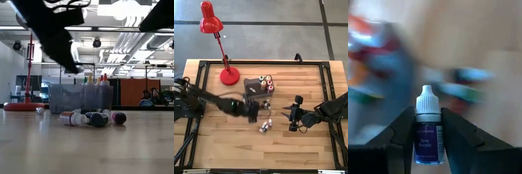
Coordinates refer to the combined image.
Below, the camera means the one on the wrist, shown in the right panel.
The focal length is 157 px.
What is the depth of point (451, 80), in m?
0.208
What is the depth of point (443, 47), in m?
0.240
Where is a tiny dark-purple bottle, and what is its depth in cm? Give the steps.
Pixel: (428, 130)
Opposite edges: (427, 85), (429, 164)
Apparent span = √((429 - 427)² + (164 - 85)²) = 79 px
Actual span ≈ 4.7 cm
Depth = focal length × actual span / apparent span = 157 × 4.7 / 79 = 9.3 cm
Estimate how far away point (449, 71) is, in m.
0.224
